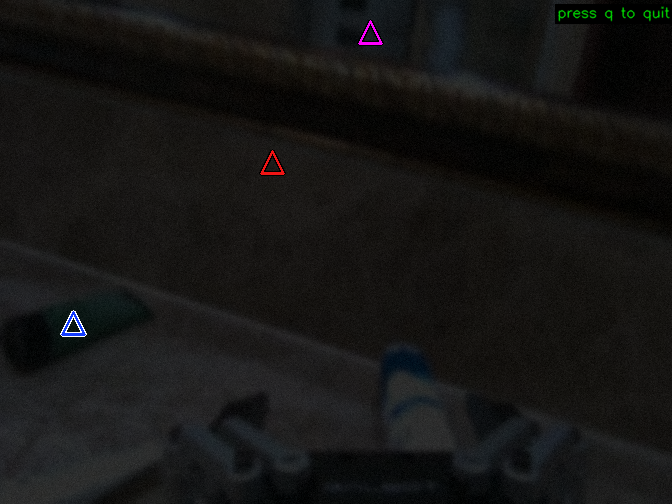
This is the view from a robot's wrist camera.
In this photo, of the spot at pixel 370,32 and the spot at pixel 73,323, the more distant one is the spot at pixel 370,32.
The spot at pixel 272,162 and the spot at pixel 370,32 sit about 84 centimetres from each other.
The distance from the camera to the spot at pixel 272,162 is 34 centimetres.
